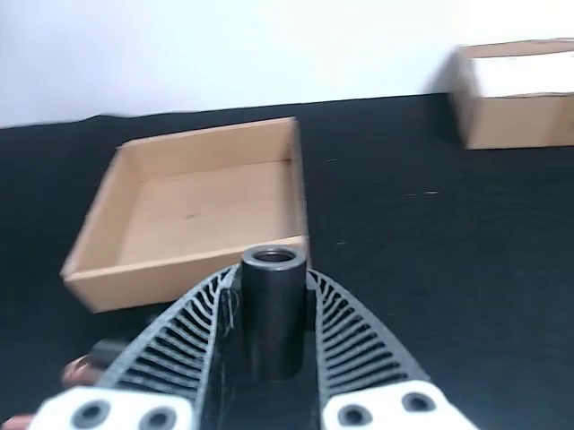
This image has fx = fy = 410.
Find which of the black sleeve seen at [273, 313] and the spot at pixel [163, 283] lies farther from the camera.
the spot at pixel [163, 283]

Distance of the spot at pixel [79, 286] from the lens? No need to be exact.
approximately 28 cm

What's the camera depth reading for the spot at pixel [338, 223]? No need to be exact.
approximately 33 cm

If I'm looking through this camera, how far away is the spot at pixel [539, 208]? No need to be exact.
approximately 30 cm

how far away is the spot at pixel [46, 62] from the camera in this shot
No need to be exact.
approximately 43 cm

